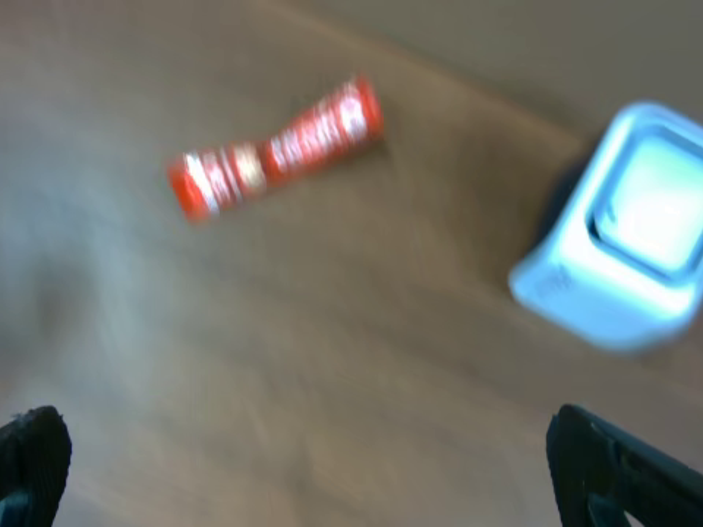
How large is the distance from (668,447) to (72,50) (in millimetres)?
502

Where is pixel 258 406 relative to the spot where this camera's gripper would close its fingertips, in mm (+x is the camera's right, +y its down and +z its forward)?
(-47, 51, 183)

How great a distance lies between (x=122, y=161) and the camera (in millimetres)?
314

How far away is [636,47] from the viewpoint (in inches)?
12.91

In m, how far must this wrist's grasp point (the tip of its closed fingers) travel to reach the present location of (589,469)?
0.05

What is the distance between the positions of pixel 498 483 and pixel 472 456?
22 mm

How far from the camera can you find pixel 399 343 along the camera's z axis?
0.31 meters

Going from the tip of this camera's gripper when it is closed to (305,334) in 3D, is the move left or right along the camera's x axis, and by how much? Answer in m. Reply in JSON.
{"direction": "left", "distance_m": 0.021}

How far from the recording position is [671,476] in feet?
0.23

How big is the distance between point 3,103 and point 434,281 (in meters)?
0.33

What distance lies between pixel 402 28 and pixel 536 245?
0.20 m

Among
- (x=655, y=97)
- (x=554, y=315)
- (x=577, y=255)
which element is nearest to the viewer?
(x=577, y=255)

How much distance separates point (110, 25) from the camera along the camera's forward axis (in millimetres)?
353

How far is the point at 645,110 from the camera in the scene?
12.06 inches

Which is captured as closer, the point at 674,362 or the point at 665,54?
the point at 665,54

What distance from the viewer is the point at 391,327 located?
12.37 inches

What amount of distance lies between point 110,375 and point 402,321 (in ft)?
0.60

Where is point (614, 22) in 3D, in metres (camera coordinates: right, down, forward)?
(0.169, -0.156, 0.319)

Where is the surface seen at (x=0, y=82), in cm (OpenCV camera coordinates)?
(-24.9, -12.9, 31.6)

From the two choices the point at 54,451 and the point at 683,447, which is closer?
the point at 54,451

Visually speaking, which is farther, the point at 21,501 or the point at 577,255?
the point at 577,255

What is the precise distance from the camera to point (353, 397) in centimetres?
29.2

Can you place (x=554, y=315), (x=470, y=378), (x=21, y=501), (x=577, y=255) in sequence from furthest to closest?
1. (x=554, y=315)
2. (x=470, y=378)
3. (x=577, y=255)
4. (x=21, y=501)

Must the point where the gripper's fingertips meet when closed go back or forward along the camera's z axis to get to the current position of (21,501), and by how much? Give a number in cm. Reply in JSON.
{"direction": "back", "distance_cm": 1.8}

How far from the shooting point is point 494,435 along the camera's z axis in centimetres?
30.3

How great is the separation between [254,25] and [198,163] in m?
0.14

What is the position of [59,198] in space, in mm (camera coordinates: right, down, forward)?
(-191, -43, 296)
